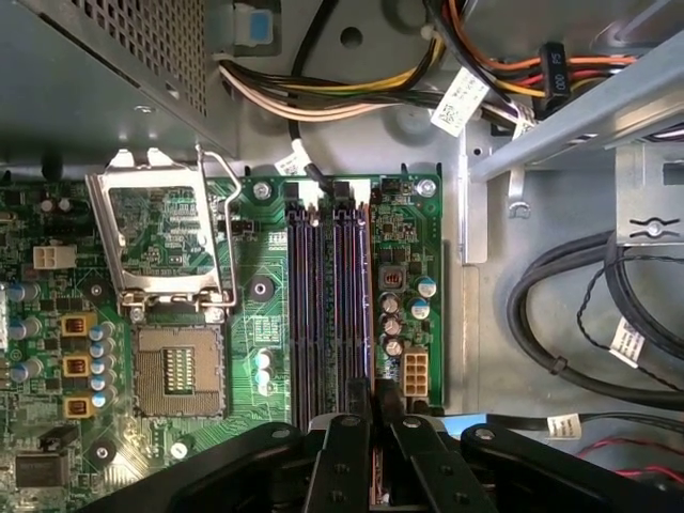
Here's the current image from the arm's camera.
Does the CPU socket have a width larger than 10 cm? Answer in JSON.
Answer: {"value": false}
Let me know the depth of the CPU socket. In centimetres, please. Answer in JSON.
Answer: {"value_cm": 19}
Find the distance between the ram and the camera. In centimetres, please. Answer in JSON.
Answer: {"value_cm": 18}
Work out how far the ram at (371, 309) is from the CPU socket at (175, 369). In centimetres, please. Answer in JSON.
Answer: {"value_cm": 9}
